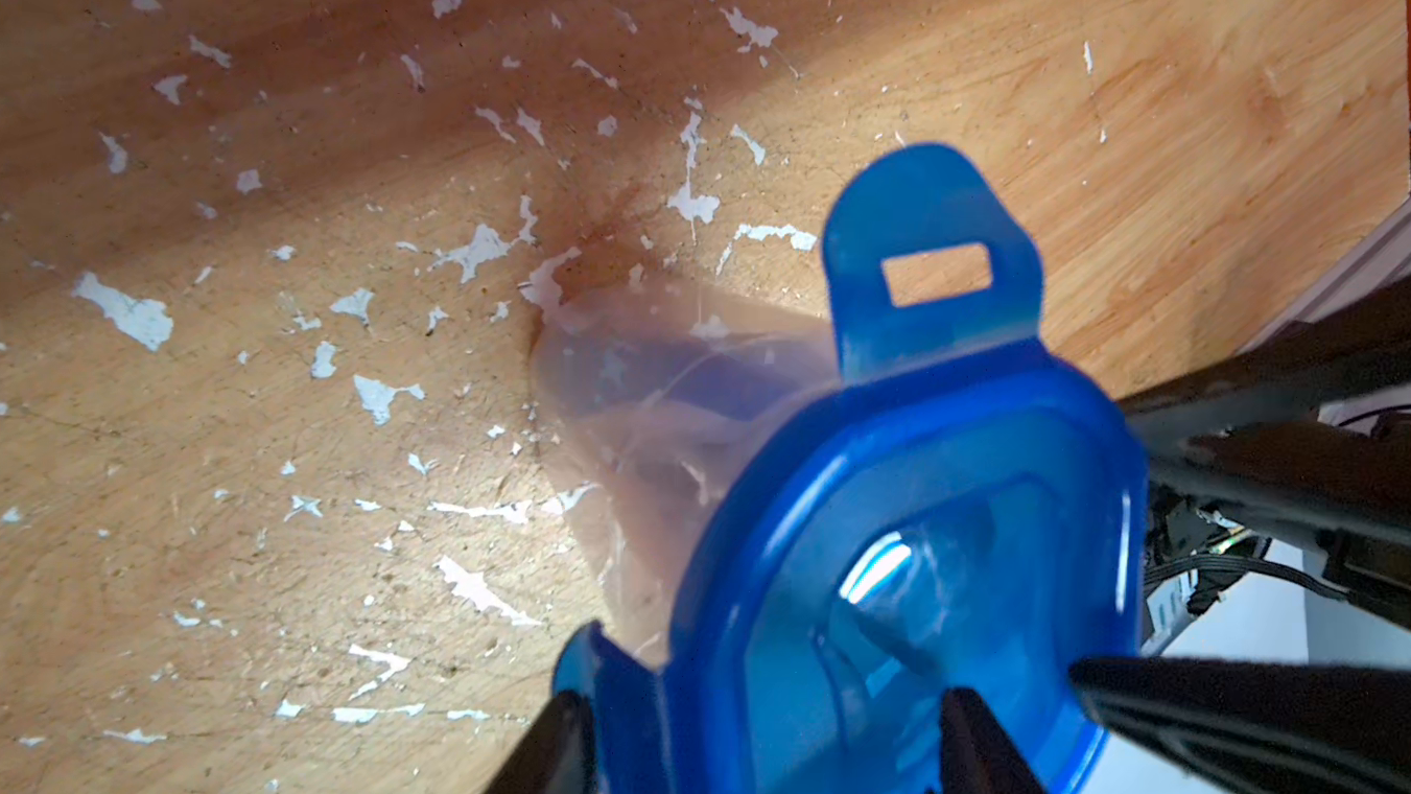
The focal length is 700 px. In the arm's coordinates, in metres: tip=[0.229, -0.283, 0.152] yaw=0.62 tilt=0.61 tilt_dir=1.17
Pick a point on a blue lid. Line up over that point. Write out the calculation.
Blue lid: at (899, 558)
Spot straight below the gripper: (769, 724)
Offset right in the image ≈ 0.018 m
Offset up in the image ≈ 0.020 m
Image right, in the arm's axes = (cos(yaw), sin(yaw)) = (cos(0.62), sin(0.62)) = (0.814, 0.581)
Image up, in the arm's axes = (-sin(yaw), cos(yaw)) = (-0.581, 0.814)
Move = offset right × image right + offset up × image up = 0.018 × (0.814, 0.581) + 0.020 × (-0.581, 0.814) = (0.003, 0.027) m
New position = tip + move = (0.229, -0.283) + (0.003, 0.027) = (0.232, -0.256) m
Distance to move = √(0.003² + 0.027²) = 0.027 m
Lined up already (within 0.02 m)? 0.027 ≥ 0.02, so no
